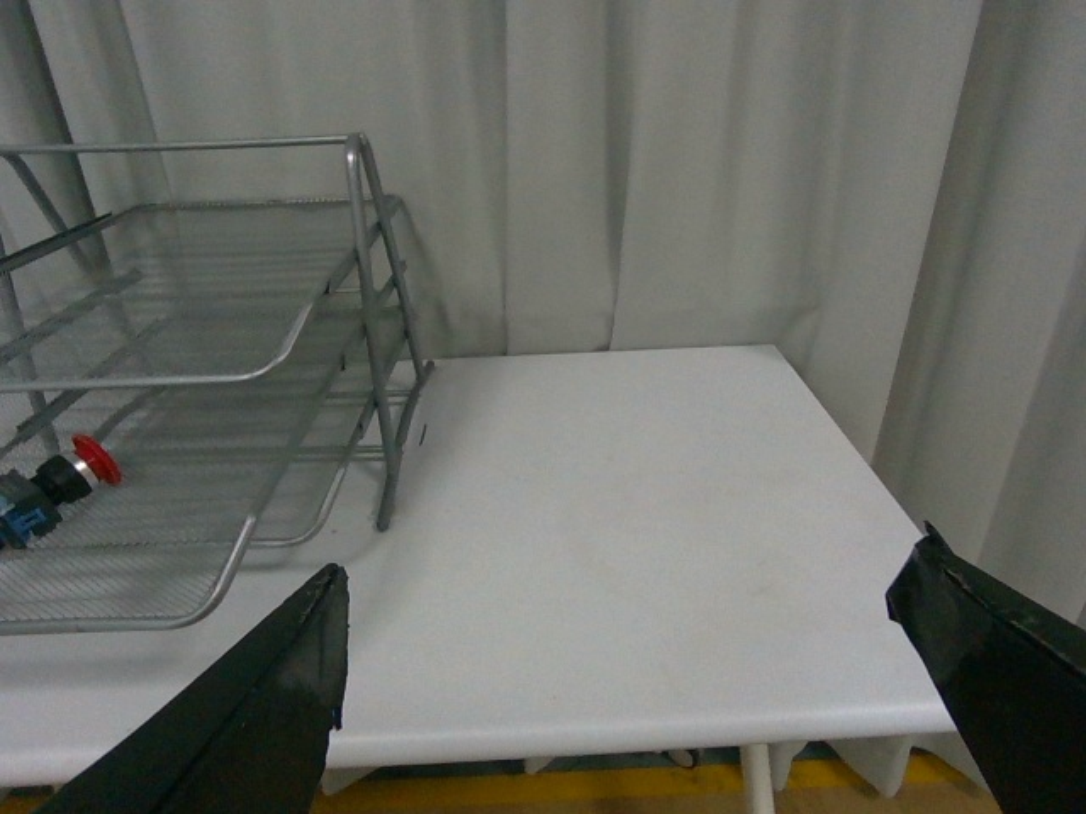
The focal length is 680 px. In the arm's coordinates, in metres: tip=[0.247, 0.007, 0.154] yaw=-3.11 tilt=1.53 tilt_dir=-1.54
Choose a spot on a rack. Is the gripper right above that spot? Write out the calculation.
Rack: pixel (262, 365)
Where the gripper would land: below the picture
Offset right in the picture ≈ -0.170 m
Offset up in the picture ≈ 0.265 m
Picture right, in the arm's axes = (cos(yaw), sin(yaw)) = (cos(-3.11), sin(-3.11)) = (-1.000, -0.032)
Picture up, in the arm's axes = (-sin(yaw), cos(yaw)) = (0.032, -1.000)
Move = offset right · picture right + offset up · picture up = -0.170 · (-1.000, -0.032) + 0.265 · (0.032, -1.000) = (0.178, -0.260) m
Target = tip + move = (0.247, 0.007) + (0.178, -0.260) = (0.425, -0.253) m
Length of the move = √(0.178² + (-0.260)²) = 0.315 m
Lined up (within 0.02 m)? 0.315 ≥ 0.02, so no
